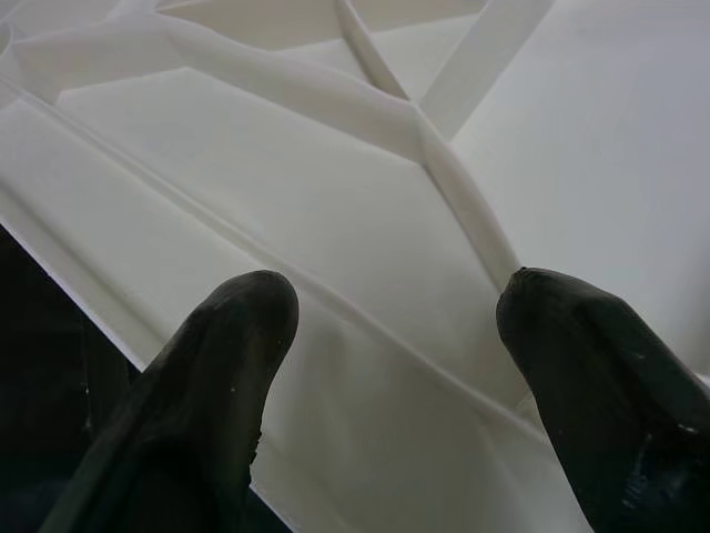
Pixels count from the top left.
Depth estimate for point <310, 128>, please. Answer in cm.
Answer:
17.5 centimetres
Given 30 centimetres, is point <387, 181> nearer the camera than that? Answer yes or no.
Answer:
yes
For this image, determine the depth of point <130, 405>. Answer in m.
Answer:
0.060 metres
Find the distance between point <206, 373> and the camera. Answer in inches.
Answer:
2.5 inches
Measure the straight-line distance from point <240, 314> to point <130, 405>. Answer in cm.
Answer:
2.2 centimetres
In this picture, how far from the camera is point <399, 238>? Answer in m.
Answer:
0.145 metres
